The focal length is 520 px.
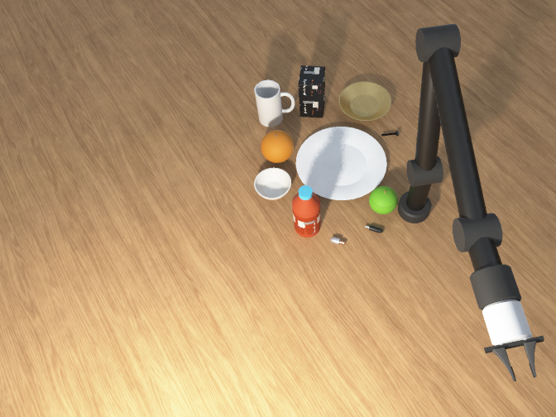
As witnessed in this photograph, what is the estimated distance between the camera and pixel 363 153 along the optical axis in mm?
1338

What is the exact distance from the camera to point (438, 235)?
3.956 feet

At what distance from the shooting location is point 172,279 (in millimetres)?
1203

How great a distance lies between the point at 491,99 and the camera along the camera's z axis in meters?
1.405

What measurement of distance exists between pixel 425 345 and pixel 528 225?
0.395 m

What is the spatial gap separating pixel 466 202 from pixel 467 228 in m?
0.047

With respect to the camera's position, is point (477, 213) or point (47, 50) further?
point (47, 50)

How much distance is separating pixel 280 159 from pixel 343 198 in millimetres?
189

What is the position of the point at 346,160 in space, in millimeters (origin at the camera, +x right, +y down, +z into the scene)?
(177, -125, 1332)

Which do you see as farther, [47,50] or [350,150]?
[47,50]

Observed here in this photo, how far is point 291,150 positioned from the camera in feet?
4.303

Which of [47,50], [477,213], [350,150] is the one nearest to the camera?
[477,213]

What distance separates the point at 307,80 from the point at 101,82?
0.636m

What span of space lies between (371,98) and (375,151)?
0.193m

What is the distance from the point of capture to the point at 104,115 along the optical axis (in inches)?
58.21

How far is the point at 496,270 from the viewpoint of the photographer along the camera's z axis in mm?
791

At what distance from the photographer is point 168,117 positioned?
1.456 metres

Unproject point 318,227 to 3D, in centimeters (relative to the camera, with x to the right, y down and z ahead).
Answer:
(9.5, 4.6, 121.5)

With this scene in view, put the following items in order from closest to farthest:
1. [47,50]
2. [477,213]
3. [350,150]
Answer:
[477,213] < [350,150] < [47,50]

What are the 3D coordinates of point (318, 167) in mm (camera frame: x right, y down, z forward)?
(104, -105, 1327)

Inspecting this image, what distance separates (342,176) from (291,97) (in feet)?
0.820

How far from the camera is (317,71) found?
1.336 metres
